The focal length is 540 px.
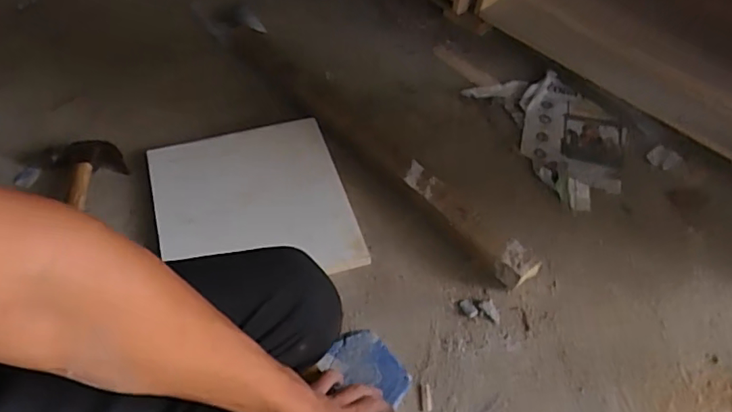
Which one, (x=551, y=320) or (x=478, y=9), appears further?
(x=478, y=9)

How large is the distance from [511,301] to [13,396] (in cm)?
57.7

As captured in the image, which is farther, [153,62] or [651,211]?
[153,62]

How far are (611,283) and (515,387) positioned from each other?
0.219m

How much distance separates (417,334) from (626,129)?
0.554 metres

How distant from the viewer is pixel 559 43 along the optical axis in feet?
3.404

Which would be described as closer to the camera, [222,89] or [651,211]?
[651,211]

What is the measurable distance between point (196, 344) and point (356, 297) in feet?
1.402

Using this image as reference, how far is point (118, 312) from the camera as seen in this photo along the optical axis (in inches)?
10.91

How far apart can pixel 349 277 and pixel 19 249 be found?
1.761 feet

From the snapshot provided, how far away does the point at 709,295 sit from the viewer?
75.1 centimetres

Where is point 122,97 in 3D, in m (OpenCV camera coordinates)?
(-0.439, -0.196, 0.966)

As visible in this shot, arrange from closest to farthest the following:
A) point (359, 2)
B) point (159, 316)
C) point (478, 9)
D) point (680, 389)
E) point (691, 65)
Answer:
point (159, 316), point (680, 389), point (691, 65), point (478, 9), point (359, 2)

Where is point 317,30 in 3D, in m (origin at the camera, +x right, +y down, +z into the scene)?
(-0.110, -0.397, 1.217)

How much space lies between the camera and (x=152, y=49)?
1.029 m

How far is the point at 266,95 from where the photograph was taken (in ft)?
3.066

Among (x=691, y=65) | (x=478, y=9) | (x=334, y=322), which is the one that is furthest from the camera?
(x=478, y=9)

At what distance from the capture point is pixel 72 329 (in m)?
0.263

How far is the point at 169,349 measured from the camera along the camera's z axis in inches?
12.05

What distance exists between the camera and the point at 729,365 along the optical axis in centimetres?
69.0

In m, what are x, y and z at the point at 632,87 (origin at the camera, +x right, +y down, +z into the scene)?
(0.496, -0.220, 1.000)

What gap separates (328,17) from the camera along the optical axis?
1203 millimetres

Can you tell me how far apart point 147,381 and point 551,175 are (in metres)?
0.709
